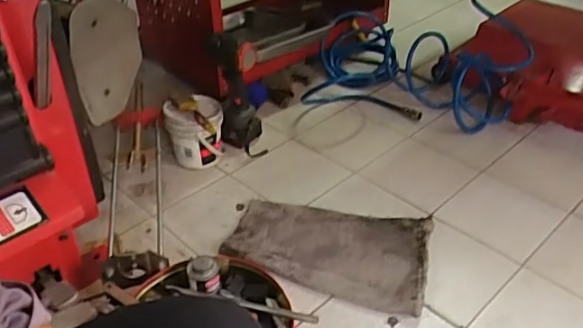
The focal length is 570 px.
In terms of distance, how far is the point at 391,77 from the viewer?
5.224 ft

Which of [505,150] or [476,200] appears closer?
[476,200]

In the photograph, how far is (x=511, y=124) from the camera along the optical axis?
139.1cm

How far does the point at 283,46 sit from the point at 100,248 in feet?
2.268

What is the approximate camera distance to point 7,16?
30.65 inches

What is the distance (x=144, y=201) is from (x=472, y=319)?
68.4cm

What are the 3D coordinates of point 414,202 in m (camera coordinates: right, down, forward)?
(0.254, 0.079, 1.166)

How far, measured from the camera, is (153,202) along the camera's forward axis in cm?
118.7

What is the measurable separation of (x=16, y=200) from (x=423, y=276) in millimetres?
659

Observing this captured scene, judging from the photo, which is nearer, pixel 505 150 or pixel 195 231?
pixel 195 231

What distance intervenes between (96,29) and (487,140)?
90.7 centimetres

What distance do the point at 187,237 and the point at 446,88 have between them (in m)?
0.840

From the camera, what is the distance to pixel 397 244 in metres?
1.064

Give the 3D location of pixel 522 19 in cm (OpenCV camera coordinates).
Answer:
(67.9, -42.5, 166.1)

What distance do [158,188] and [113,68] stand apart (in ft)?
0.893

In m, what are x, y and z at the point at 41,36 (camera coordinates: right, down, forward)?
(-0.356, -0.181, 0.804)

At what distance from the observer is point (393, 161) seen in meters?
1.295

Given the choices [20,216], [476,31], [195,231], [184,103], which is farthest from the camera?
[476,31]

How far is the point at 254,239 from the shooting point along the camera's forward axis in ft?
3.521

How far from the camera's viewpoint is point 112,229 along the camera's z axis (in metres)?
1.097

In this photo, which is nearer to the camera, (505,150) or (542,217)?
(542,217)

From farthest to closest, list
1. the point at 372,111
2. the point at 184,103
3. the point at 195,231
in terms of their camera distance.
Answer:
the point at 372,111
the point at 184,103
the point at 195,231

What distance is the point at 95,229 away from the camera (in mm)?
1079
